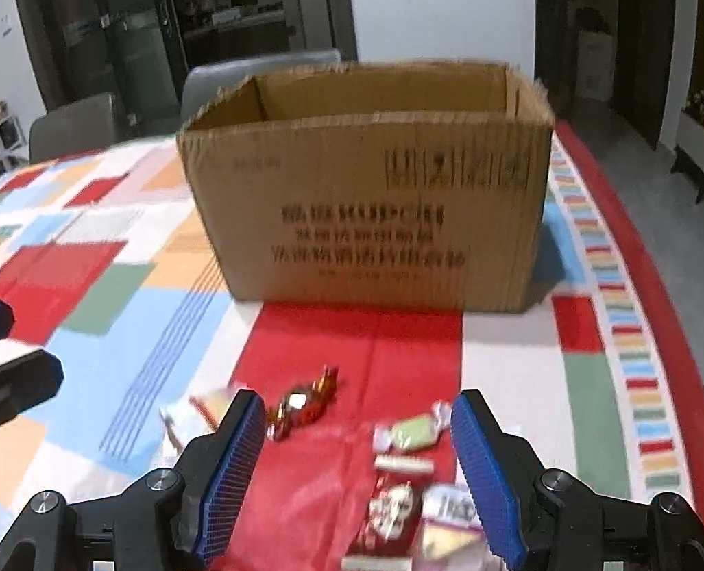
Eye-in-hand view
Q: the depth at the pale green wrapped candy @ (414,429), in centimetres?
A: approx. 23.1 cm
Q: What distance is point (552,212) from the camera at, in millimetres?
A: approx. 396 mm
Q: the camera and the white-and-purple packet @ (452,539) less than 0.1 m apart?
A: nope
